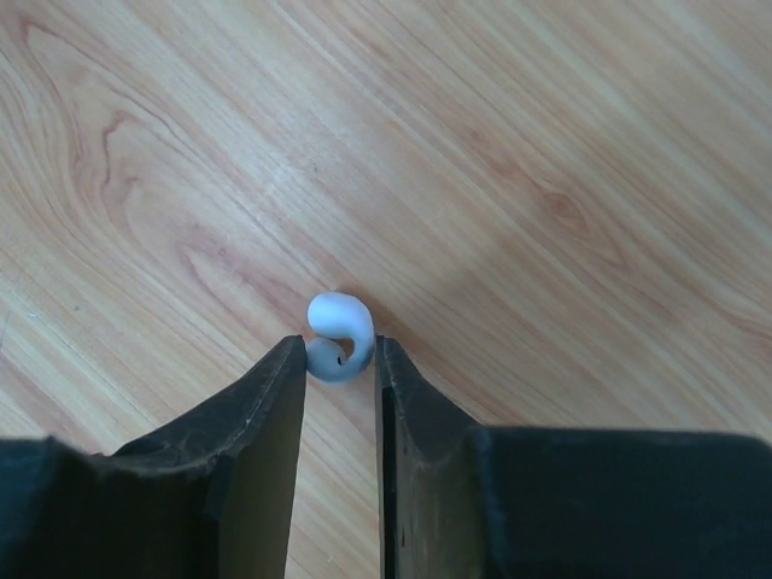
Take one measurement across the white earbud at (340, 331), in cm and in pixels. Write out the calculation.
Physical size: about 2.6 cm
Edges: (340, 293), (340, 382)
Apparent size = 382 - 293 = 89 px
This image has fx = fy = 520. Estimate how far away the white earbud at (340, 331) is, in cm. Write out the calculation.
Depth = focal length * physical size / apparent size = 520 * 2.6 / 89 = 15.2 cm
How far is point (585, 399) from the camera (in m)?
0.145
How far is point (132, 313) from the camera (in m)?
0.173
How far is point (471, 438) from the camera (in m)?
0.035
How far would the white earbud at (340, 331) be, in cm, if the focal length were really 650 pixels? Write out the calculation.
Depth = focal length * physical size / apparent size = 650 * 2.6 / 89 = 19.0 cm
